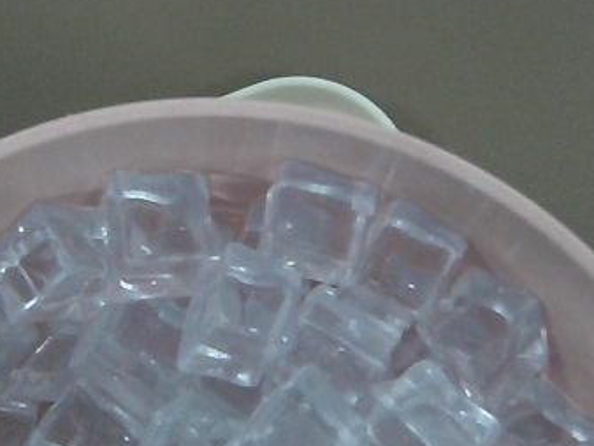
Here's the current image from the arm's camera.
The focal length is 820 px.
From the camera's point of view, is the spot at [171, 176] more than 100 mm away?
Yes
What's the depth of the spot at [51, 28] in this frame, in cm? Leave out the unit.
25.7
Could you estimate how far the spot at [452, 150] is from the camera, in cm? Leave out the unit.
25.1
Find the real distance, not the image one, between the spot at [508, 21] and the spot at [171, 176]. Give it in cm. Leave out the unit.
12.5
